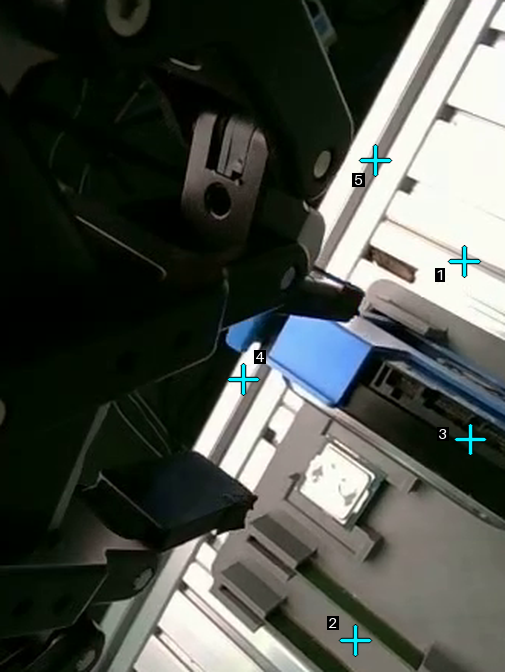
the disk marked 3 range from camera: 16 cm
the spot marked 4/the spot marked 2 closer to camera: the spot marked 2
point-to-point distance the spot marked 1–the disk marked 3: 17 cm
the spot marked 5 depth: 34 cm
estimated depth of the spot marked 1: 31 cm
